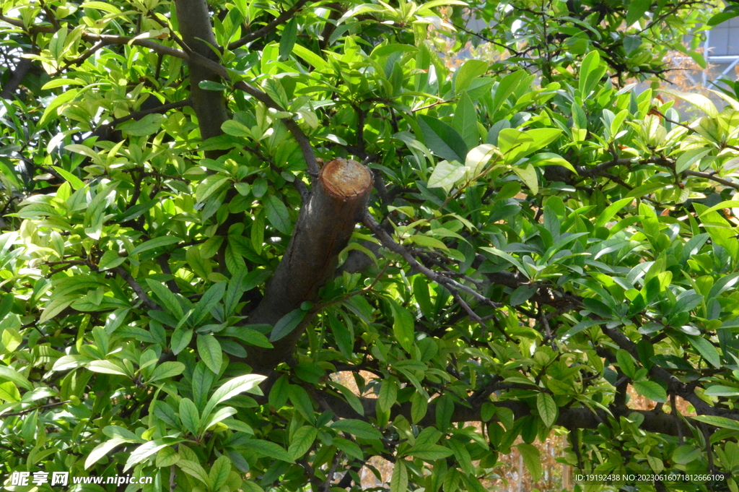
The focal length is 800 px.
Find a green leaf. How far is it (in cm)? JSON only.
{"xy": [233, 391], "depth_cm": 104.3}
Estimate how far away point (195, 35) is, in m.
1.245
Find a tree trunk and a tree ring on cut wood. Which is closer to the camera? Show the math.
Tree trunk: pixel (312, 251), depth: about 113.2 cm
Tree ring on cut wood: pixel (345, 179), depth: about 102.9 cm
Comparison: 102.9 < 113.2
Closer to the camera: tree ring on cut wood
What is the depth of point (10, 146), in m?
1.592
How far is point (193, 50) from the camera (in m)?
1.250
